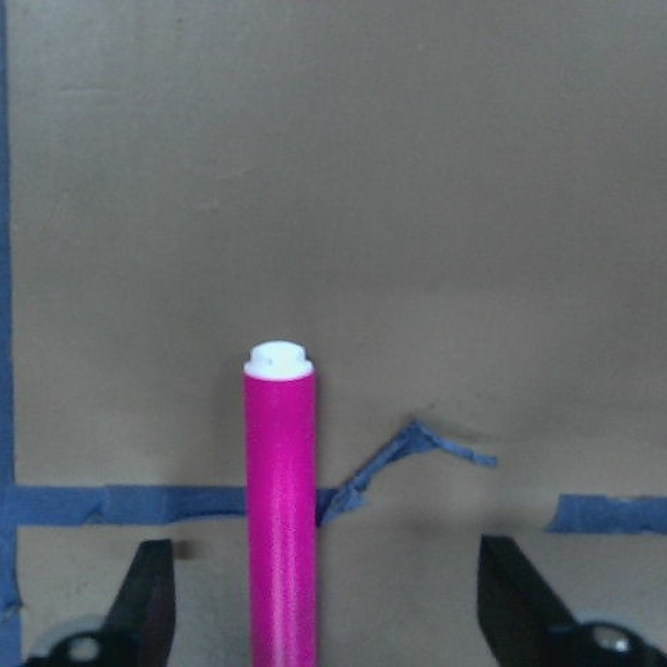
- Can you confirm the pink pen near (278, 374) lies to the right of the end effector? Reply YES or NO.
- NO.
